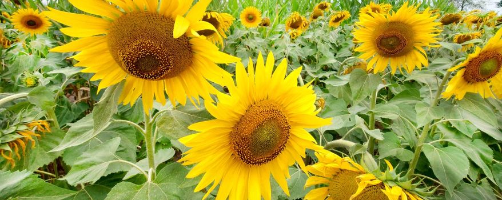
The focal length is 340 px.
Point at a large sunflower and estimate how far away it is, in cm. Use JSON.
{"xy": [396, 38], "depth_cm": 88.6}
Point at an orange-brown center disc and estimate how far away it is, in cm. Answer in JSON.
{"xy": [148, 46], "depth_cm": 44.5}
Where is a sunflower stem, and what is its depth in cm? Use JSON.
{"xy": [426, 128], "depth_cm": 78.4}
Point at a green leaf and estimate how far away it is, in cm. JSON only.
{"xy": [180, 120], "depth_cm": 49.3}
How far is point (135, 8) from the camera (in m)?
0.44
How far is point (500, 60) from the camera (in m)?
0.78
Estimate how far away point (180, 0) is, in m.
0.43
